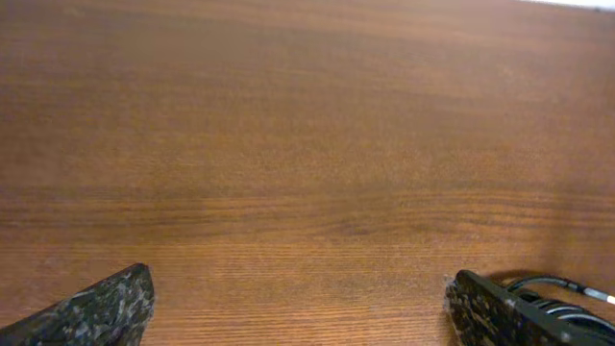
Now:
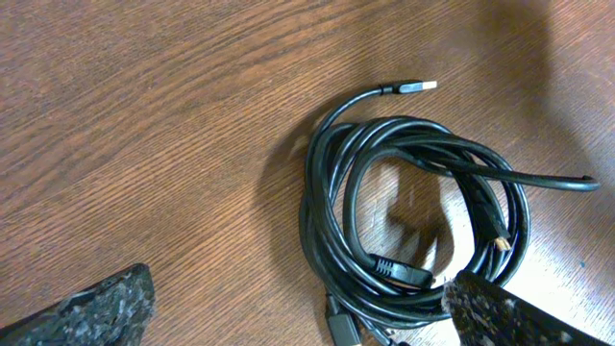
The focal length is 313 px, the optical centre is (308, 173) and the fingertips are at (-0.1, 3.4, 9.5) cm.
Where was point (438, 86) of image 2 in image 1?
out of view
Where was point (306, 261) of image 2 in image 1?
out of view
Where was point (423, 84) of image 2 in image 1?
[608, 296]
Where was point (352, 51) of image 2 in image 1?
[543, 245]
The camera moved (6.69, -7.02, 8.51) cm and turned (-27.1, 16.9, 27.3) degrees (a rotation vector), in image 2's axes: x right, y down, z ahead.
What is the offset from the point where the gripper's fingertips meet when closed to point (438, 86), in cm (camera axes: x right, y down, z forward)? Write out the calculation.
In image 1: out of view, so can't triangulate
Depth by eye ~ 22.3 cm
Right of the camera = (x - centre x) * depth / focal length = (438 - 308) * 22.3 / 313 = 9.3 cm
Down from the camera = (y - centre y) * depth / focal length = (86 - 173) * 22.3 / 313 = -6.2 cm
From the fingertips = (right, down, depth) - fingertips = (9.3, -6.2, 22.3) - (-0.1, 3.4, 9.5) = (9.4, -9.6, 12.8) cm
Between the fingers? no
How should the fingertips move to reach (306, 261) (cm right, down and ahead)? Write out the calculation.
In image 1: out of view, so can't triangulate
Depth by eye ~ 17.8 cm
Right of the camera = (x - centre x) * depth / focal length = (306 - 308) * 17.8 / 313 = -0.1 cm
Down from the camera = (y - centre y) * depth / focal length = (261 - 173) * 17.8 / 313 = 5.0 cm
From the fingertips = (right, down, depth) - fingertips = (-0.1, 5.0, 17.8) - (-0.1, 3.4, 9.5) = (0.0, 1.6, 8.3) cm
Between the fingers? no
